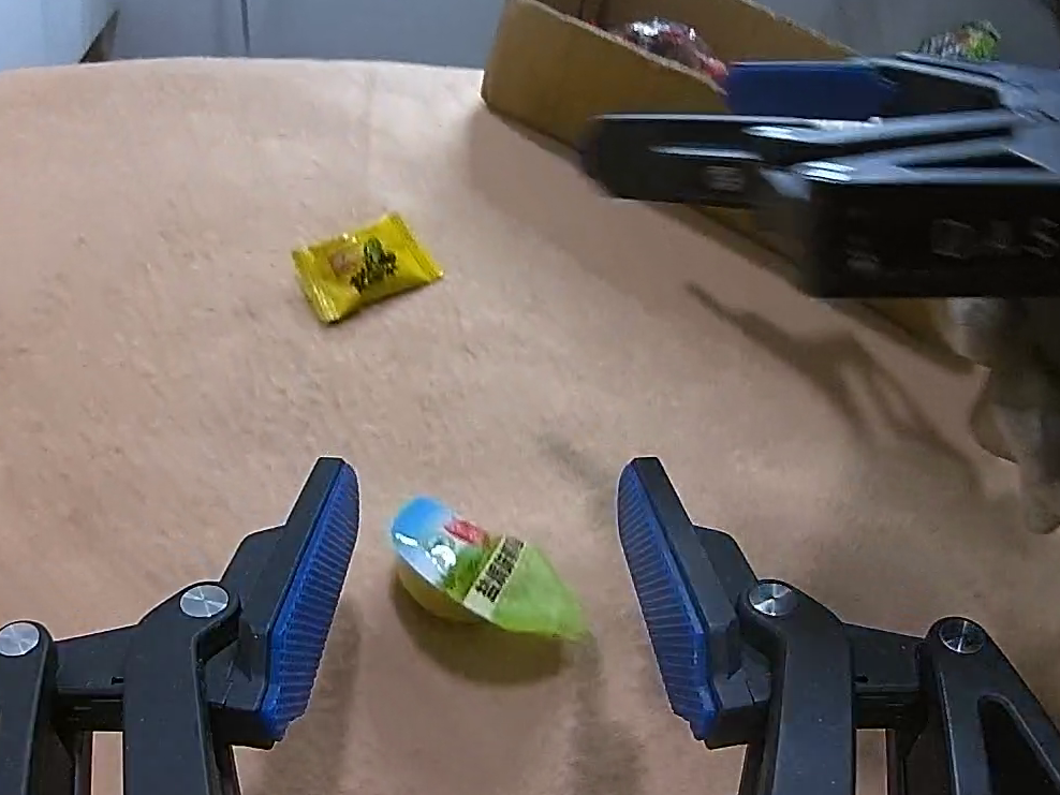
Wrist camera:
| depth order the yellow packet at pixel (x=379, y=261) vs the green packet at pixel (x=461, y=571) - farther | yellow packet |
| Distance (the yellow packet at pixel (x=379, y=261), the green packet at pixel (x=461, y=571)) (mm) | 111 |
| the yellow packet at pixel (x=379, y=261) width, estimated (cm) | 2.5 |
